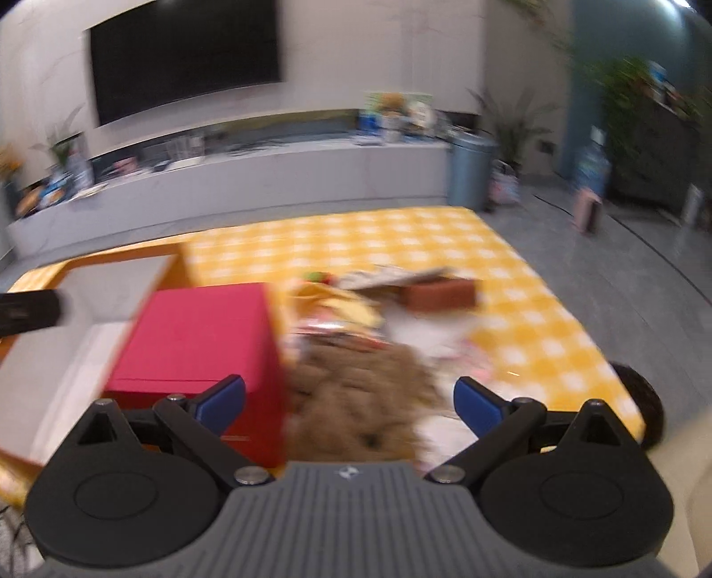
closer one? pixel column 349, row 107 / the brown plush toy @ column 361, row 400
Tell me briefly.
The brown plush toy @ column 361, row 400, it seems.
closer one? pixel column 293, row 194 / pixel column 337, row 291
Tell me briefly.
Pixel column 337, row 291, it seems.
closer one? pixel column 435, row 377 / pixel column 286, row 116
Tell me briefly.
Pixel column 435, row 377, it seems.
